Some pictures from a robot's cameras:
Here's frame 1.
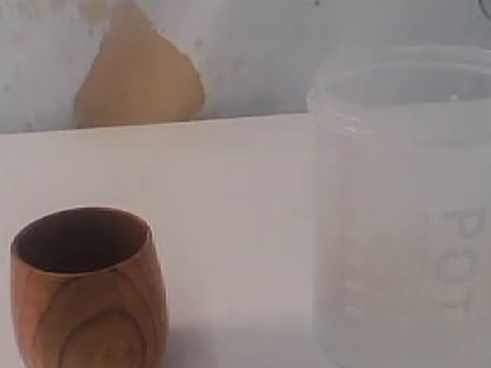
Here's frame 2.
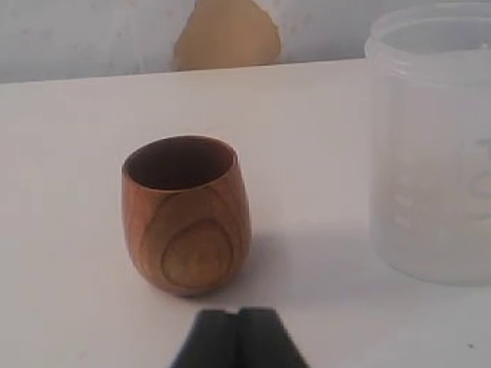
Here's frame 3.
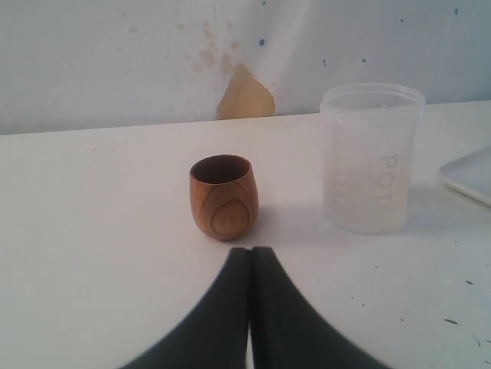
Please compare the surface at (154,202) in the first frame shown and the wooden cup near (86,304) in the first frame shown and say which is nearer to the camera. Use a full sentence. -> The wooden cup near (86,304) in the first frame shown is the nearer one.
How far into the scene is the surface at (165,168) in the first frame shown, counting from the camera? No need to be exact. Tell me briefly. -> Somewhere near 64 cm.
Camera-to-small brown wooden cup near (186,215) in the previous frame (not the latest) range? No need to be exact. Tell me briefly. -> Maybe 37 cm.
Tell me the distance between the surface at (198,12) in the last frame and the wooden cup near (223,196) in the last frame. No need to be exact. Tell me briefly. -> Around 40 cm.
